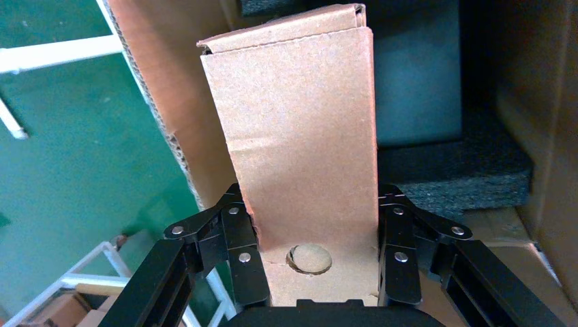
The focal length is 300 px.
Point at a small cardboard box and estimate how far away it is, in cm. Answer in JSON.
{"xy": [302, 136], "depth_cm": 11.0}
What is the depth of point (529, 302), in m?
0.081
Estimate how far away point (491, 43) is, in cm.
37.3
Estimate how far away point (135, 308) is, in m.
0.079
